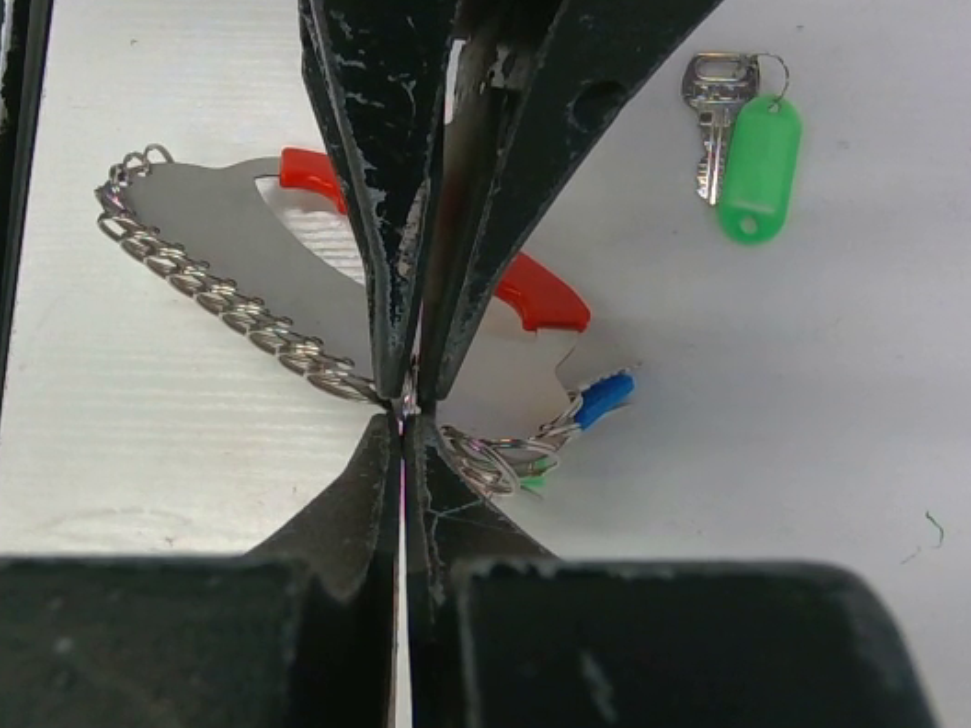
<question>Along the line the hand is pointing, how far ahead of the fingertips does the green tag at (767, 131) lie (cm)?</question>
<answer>11.7 cm</answer>
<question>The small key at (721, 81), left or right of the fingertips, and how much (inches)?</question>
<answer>right: 4.1 in</answer>
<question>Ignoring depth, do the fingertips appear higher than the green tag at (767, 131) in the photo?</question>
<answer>no</answer>
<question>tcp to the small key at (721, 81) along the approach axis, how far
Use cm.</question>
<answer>13.7 cm</answer>
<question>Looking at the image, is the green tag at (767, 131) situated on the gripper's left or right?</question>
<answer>right</answer>
